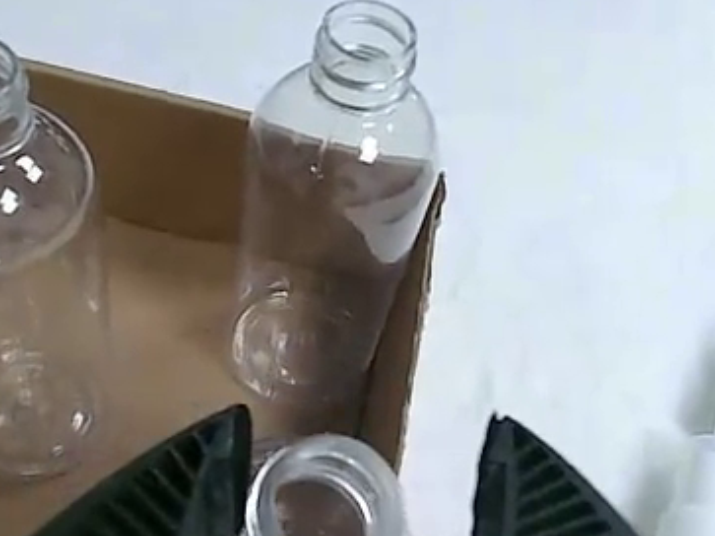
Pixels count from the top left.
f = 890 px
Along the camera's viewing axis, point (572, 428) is 27 centimetres out.
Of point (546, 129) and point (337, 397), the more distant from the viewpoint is point (546, 129).
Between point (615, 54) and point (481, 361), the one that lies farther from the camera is point (615, 54).
